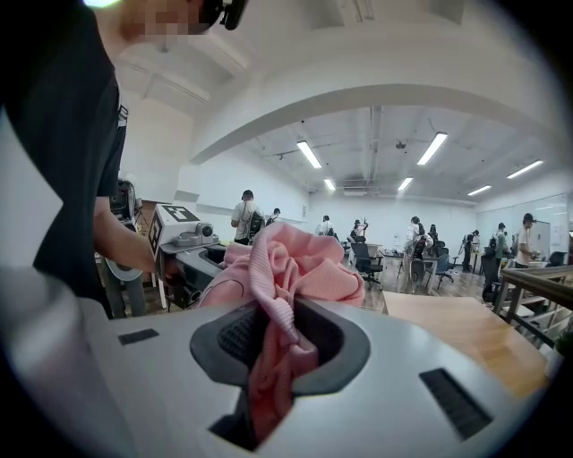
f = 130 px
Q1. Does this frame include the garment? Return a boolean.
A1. True

